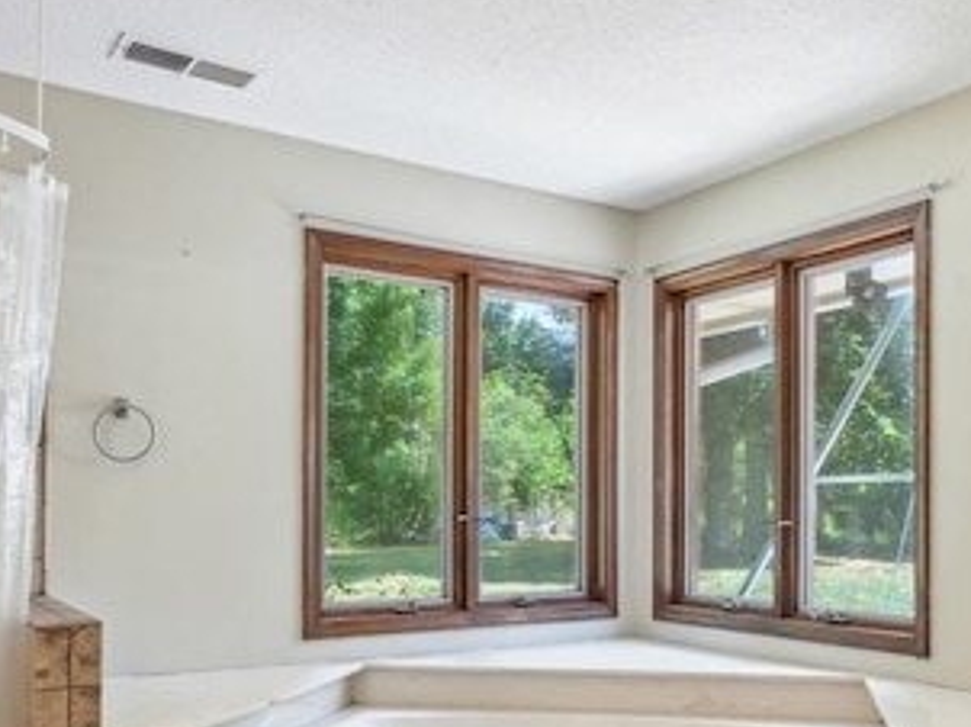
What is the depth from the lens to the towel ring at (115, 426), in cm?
287.3
